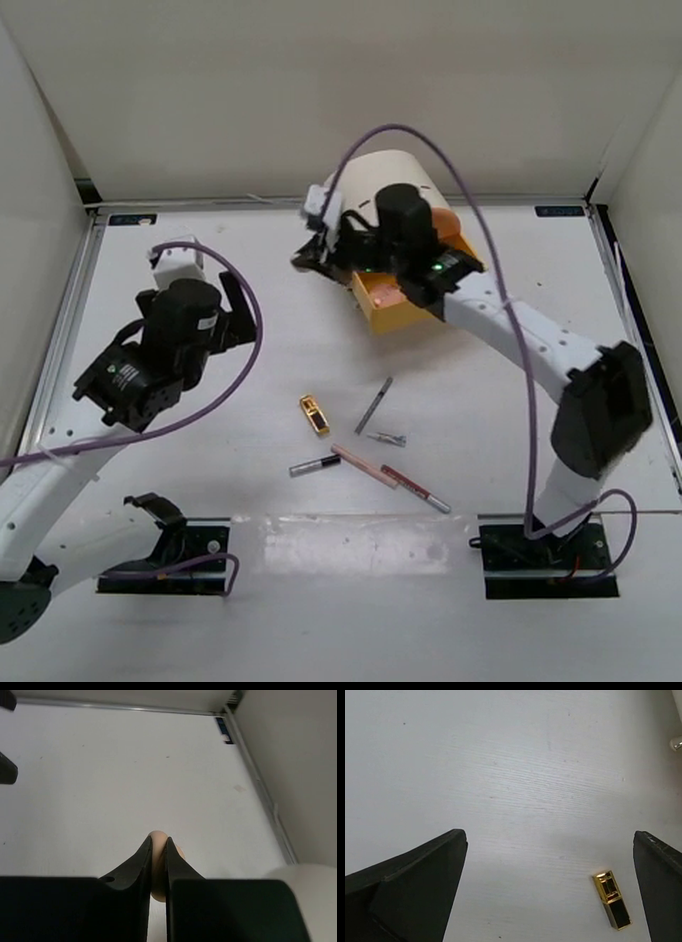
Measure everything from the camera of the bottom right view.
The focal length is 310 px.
Are my fingertips within 20 centimetres of the gold lipstick seen at (612,899)?
Options: Yes | No
No

